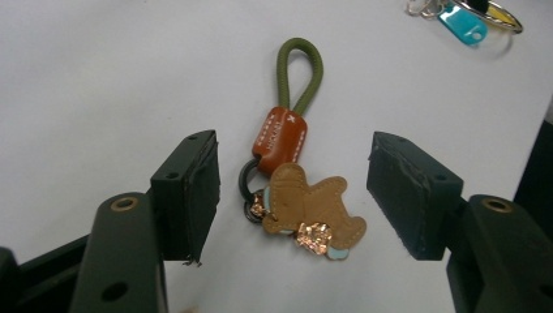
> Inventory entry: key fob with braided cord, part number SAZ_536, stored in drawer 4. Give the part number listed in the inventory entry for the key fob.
The part number listed is SAZ_536.
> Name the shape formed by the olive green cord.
A narrow loop
> The point at 185,253 or the point at 283,114, farther from camera?
The point at 283,114.
> Work out how far the keychain at 287,140 is from the camera's viewpoint.
6.1 inches.
> Measure the straight-line distance from the point at 176,202 to the point at 333,244.
3.6 inches.
> Okay, the point at 371,82 versus the point at 94,108: which one's closer to the camera?
The point at 94,108.
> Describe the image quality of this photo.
The photo is a little soft and grainy, but the main objects are easy to make out.
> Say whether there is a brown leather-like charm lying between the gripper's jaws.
Yes, a brown leather-like charm lies between the jaws.
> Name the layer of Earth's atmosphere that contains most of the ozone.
The stratosphere
